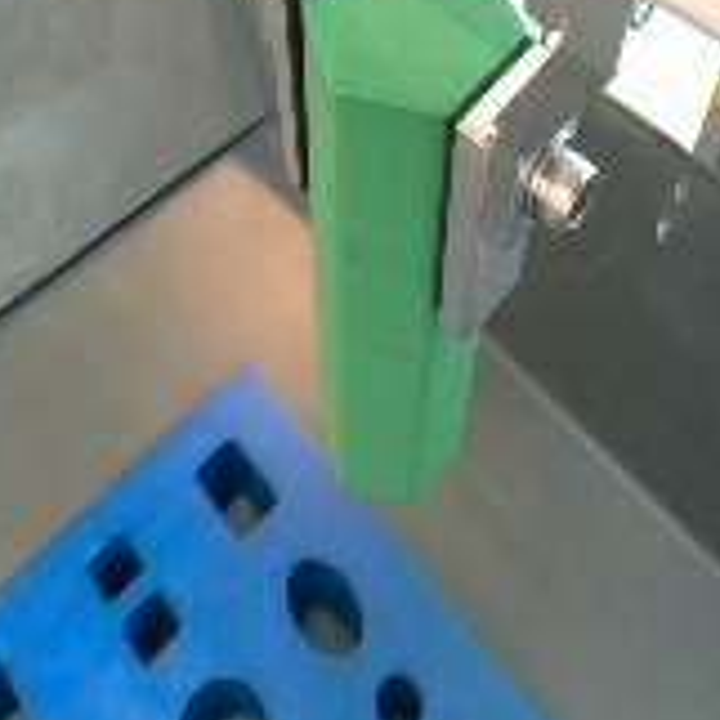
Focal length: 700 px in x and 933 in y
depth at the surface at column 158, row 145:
54.1 centimeters
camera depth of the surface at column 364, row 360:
15.2 centimeters
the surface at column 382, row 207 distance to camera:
12.6 centimeters
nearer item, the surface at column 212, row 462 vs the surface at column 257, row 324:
the surface at column 212, row 462
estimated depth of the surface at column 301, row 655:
33.6 centimeters
